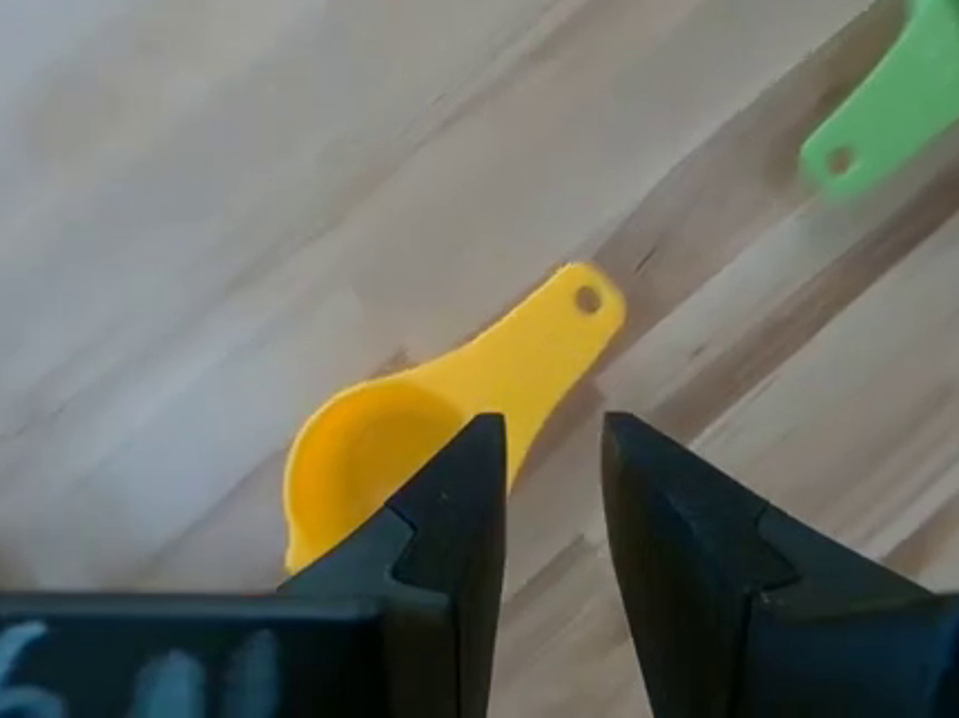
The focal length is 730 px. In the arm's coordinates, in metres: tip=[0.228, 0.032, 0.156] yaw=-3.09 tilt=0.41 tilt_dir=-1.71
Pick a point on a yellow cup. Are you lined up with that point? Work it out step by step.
Yellow cup: at (427, 418)
Spot straight below the gripper: (495, 400)
Offset right in the image ~ -0.022 m
Offset up in the image ~ -0.006 m
Image right, in the arm's axes = (cos(yaw), sin(yaw)) = (cos(-3.09), sin(-3.09)) = (-0.999, -0.052)
Image up, in the arm's axes = (-sin(yaw), cos(yaw)) = (0.052, -0.999)
Move = offset right * image right + offset up * image up = -0.022 * (-0.999, -0.052) + (-0.006) * (0.052, -0.999) = (0.022, 0.007) m
Goal = tip + move = (0.228, 0.032) + (0.022, 0.007) = (0.250, 0.039) m
Length of the move = sqrt(0.022**2 + 0.007**2) = 0.023 m
Lined up (within 0.02 m)? 0.023 >= 0.02, so no
